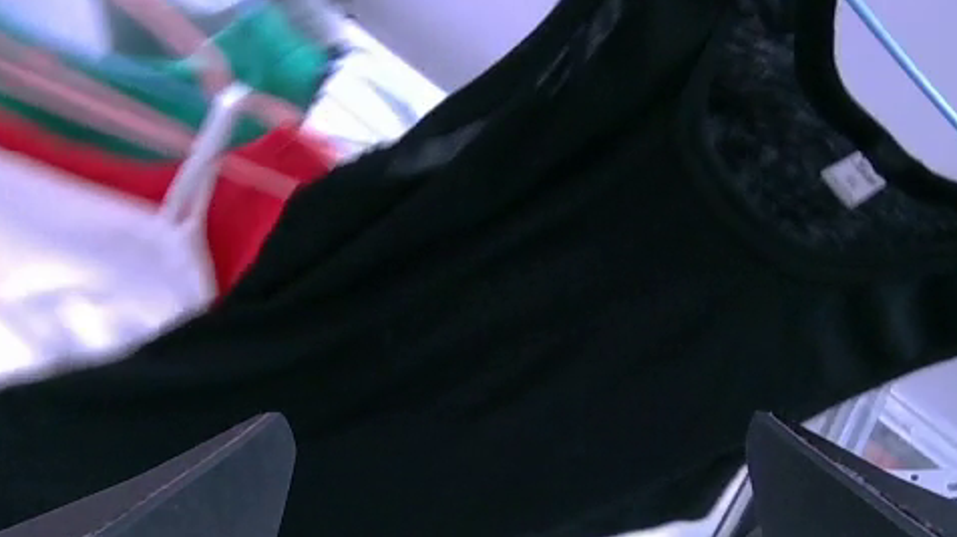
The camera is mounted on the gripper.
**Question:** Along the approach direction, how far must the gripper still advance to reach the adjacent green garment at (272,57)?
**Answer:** 24.4 centimeters

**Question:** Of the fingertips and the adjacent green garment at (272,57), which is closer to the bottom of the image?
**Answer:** The fingertips

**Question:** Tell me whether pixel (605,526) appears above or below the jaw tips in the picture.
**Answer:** Below

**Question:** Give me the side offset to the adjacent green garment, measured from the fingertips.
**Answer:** Left by 11.4 centimeters

